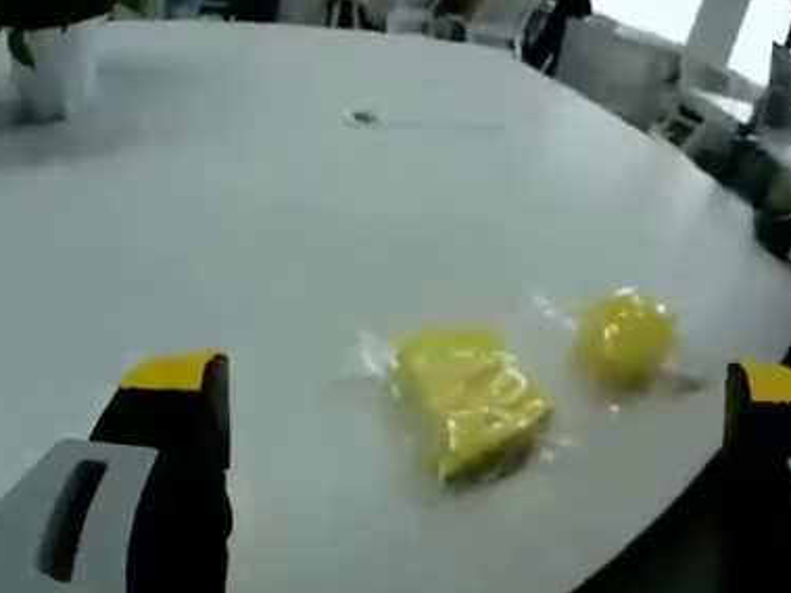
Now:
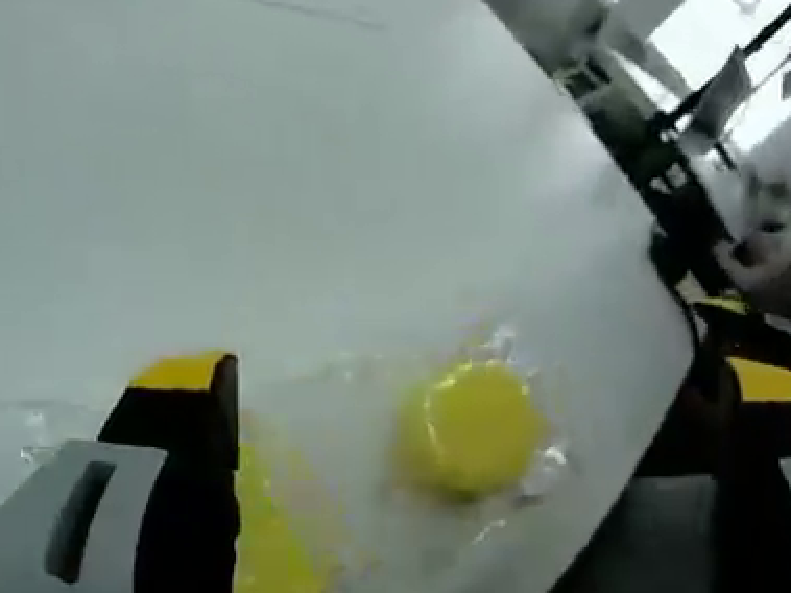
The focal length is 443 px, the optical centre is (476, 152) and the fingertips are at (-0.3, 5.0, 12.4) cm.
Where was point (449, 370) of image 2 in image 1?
[607, 301]
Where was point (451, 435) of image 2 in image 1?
[620, 335]
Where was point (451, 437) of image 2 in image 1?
[620, 337]
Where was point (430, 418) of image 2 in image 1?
[606, 325]
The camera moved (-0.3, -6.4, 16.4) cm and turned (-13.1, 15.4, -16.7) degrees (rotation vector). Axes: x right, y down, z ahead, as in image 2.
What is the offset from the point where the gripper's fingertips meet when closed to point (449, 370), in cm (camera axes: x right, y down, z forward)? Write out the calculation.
In image 1: (607, 301)
Lens distortion: significant, but it mostly cancels in the depth
Corrected for the turn = (607, 301) rotated by (13.1, -15.4, 16.7) degrees = (452, 204)
Parallax in y = 204 - 370 = -166 px
Pixels from centre = 204 - 152 = 52 px
Depth = (focal length * move down - pixels from centre * move ahead) / parallax = (443 * (-6.4) - 52 * 16.4) / (-166) = (-2835.2 - 852.8) / (-166) = -3688 / (-166) = 22.2 cm
Right of the camera ~ -1.5 cm
Down from the camera ~ 11.9 cm
From the fingertips = (right, down, depth) - fingertips = (-1.5, 11.9, 22.2) - (-0.3, 5.0, 12.4) = (-1.2, 6.9, 9.8) cm
Would closing now pinch that exact spot? no
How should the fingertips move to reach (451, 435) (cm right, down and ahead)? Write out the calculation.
In image 1: (620, 335)
Lens distortion: too large to triangulate
Depth ~ 19.0 cm
Right of the camera ~ -1.3 cm
Down from the camera ~ 14.2 cm
From the fingertips = (right, down, depth) - fingertips = (-1.3, 14.2, 19.0) - (-0.3, 5.0, 12.4) = (-1.0, 9.2, 6.6) cm
Would closing now pinch that exact spot? no
